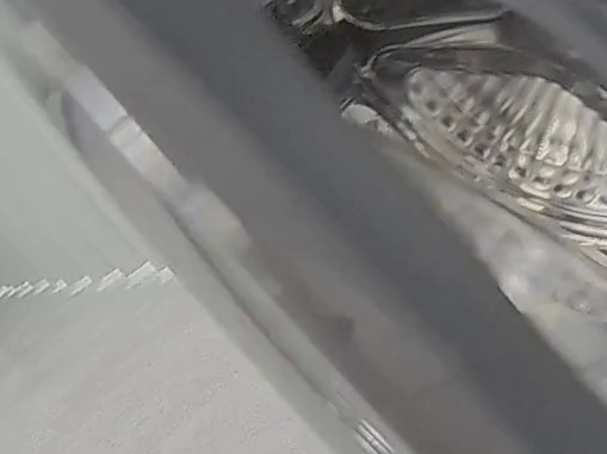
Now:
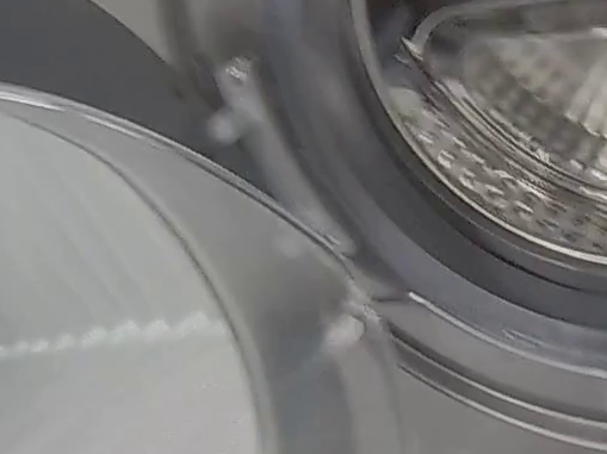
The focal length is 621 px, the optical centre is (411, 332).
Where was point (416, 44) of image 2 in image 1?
[369, 71]
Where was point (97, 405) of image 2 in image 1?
[116, 347]
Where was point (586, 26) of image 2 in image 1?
[511, 72]
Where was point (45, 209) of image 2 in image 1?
[60, 165]
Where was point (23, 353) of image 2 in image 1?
[46, 290]
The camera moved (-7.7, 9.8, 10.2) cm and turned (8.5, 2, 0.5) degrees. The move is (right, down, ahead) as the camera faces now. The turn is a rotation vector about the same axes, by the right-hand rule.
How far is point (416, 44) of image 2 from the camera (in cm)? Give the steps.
Match in image 1: (369, 71)
Lens distortion: too large to triangulate
Depth by eye ~ 56.7 cm
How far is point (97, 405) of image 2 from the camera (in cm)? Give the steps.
Match in image 1: (116, 347)
Lens distortion: too large to triangulate
Depth by eye ~ 142.4 cm
